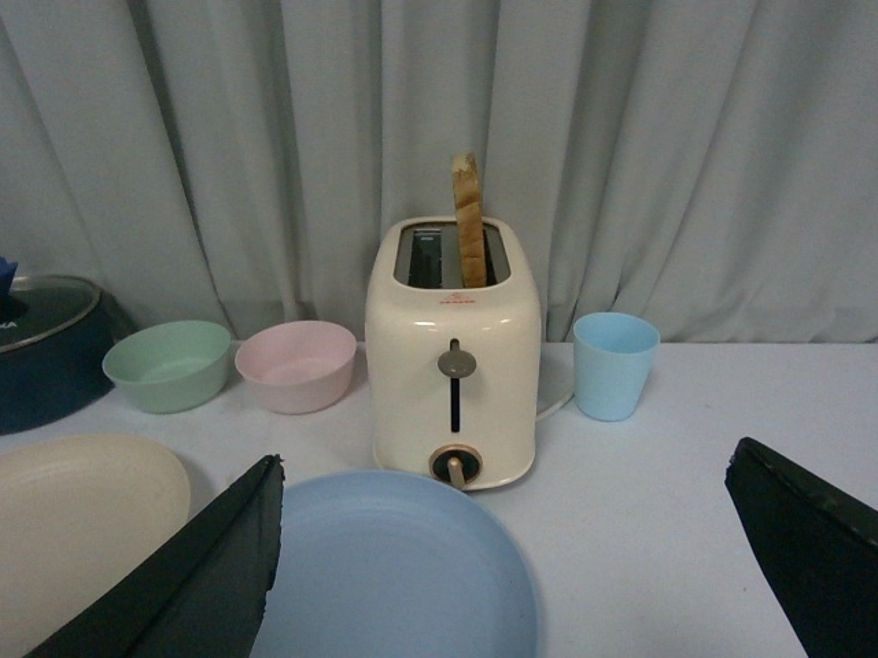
Question: Let me know if the blue plate seen at [391, 568] or the cream plate seen at [76, 527] is nearer to the fingertips.
Answer: blue plate

